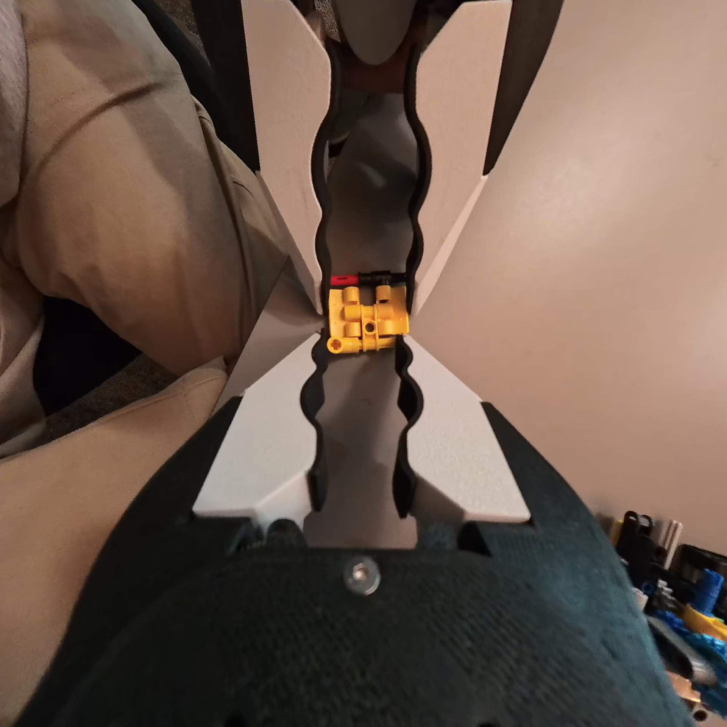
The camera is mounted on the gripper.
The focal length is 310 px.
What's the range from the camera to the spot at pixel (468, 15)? Looks like 8.2 cm.
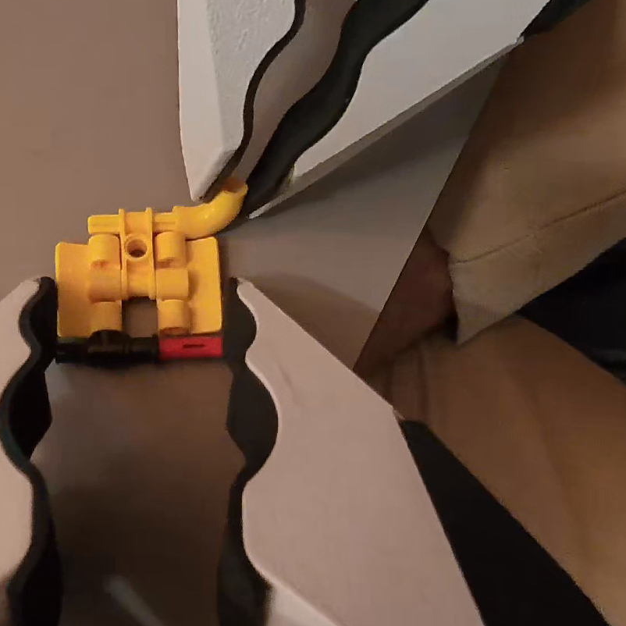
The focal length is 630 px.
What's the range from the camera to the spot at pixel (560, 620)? Looks like 7.4 cm.
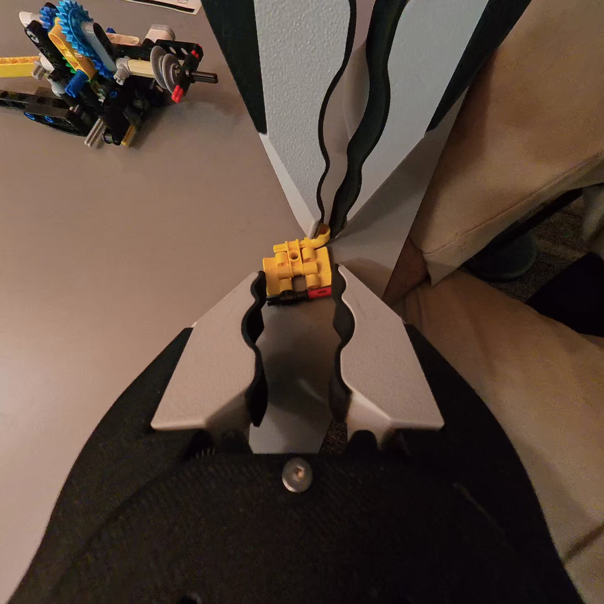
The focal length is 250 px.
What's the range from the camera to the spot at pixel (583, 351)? Looks like 20.3 cm.
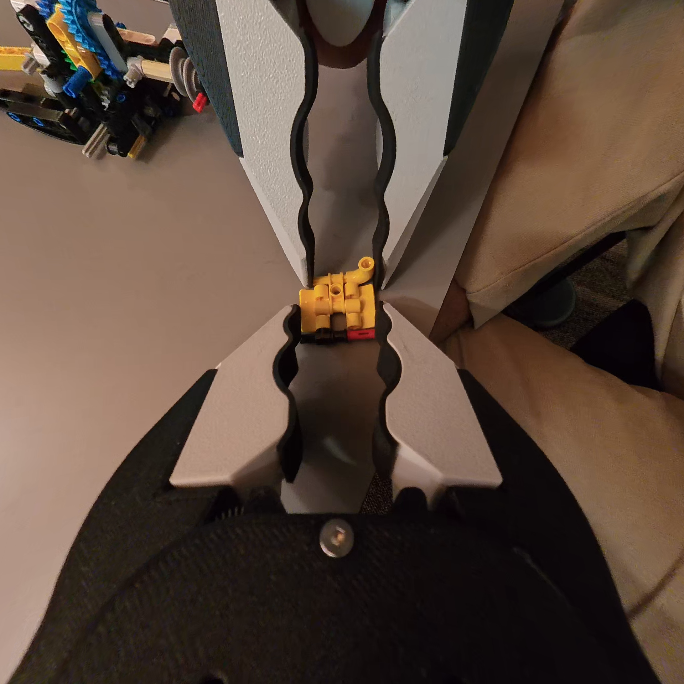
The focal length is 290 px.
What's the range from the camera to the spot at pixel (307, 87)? Looks like 9.3 cm.
